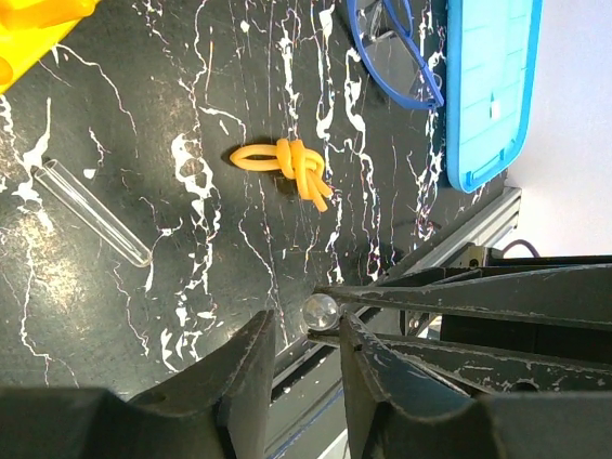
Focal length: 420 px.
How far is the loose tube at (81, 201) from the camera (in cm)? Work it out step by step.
True span ≈ 7.8 cm
Endpoints: (42, 167), (149, 261)
Apparent span = sqrt((149 - 42)^2 + (261 - 167)^2) = 142 px
Distance = focal length * true span / apparent span = 420 * 7.8 / 142 = 23.1 cm
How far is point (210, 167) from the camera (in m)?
0.277
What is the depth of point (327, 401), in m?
0.453
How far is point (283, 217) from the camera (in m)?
0.338
